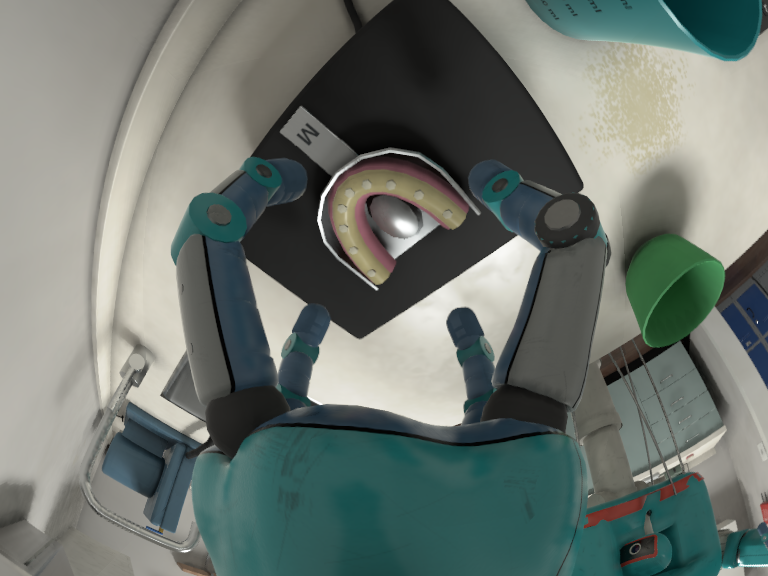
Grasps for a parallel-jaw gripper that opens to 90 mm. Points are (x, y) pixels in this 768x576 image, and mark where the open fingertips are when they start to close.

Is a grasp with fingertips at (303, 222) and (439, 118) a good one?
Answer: No

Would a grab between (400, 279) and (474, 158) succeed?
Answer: Yes

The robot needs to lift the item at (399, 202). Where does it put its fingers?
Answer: [[329, 255], [451, 148]]

